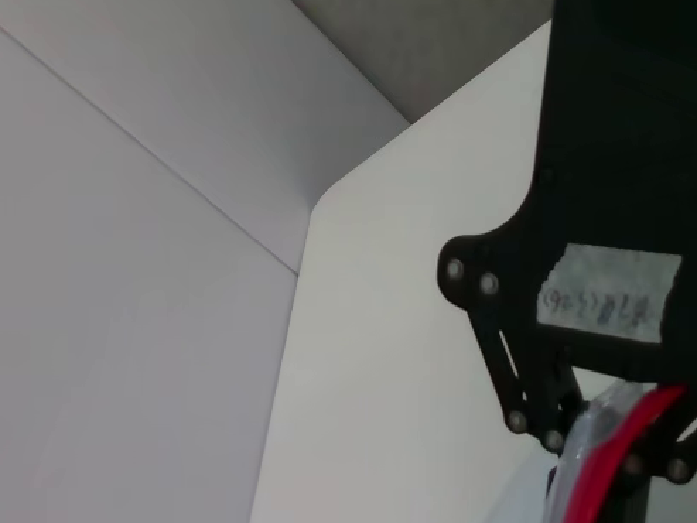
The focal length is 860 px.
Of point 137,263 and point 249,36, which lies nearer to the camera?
point 137,263
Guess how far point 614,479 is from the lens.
roughly 15.0 cm
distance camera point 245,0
roughly 71.7 cm
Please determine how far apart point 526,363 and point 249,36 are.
roughly 59.2 cm
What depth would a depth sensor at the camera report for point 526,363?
roughly 15.5 cm
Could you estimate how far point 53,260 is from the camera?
roughly 47.7 cm
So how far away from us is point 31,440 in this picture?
roughly 42.1 cm
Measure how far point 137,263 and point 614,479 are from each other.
roughly 41.2 cm
